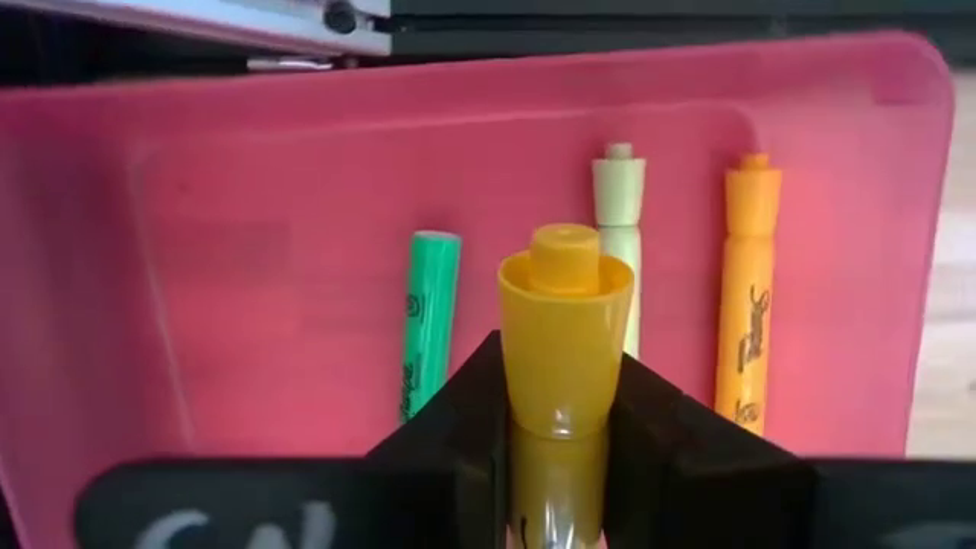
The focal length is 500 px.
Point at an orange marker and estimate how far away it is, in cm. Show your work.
Location: (746, 290)
Opposite edges: (722, 291), (770, 294)
Apparent size = √((770 - 722)² + (294 - 291)²) = 48 px
Real size ≈ 1.7 cm
Distance from the camera = focal length × real size / apparent size = 500 × 1.7 / 48 = 17.7 cm
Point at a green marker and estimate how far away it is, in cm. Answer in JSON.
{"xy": [426, 321], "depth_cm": 17.7}
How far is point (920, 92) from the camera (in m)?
0.185
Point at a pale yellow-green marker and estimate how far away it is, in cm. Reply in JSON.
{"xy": [618, 229], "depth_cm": 17.6}
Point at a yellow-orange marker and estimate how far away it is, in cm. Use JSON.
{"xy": [563, 343], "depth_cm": 6.8}
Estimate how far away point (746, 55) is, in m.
0.168
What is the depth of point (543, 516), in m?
0.076
